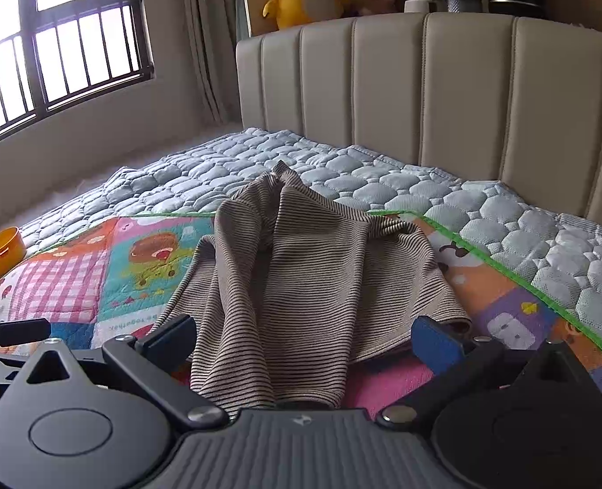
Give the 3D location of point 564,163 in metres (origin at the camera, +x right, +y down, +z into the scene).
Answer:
(0.454, -0.137, 0.422)

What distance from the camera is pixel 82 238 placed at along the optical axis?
570 mm

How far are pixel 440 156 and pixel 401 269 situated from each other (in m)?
0.36

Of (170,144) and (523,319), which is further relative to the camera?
(170,144)

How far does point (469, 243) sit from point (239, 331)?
1.061 ft

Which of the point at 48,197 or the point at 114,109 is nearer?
the point at 48,197

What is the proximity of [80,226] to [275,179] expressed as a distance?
0.49 meters

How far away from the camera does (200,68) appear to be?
1641 millimetres

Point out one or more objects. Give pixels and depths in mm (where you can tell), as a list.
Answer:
- pale quilted bed cover (520, 250): 394 mm
- orange cup (1, 256)
- mat (77, 285): 436 mm
- padded headboard (453, 108): 556 mm

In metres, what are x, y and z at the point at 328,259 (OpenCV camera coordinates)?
(0.034, 0.019, 0.414)

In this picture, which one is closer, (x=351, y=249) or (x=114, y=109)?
(x=351, y=249)

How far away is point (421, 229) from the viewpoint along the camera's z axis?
46.0 centimetres

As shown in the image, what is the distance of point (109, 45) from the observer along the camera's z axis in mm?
1367

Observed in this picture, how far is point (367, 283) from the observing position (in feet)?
1.25

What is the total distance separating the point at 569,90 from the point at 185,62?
1.85 metres

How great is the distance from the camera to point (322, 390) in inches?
10.11

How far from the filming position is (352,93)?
0.73 meters

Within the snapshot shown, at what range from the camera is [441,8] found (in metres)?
0.74
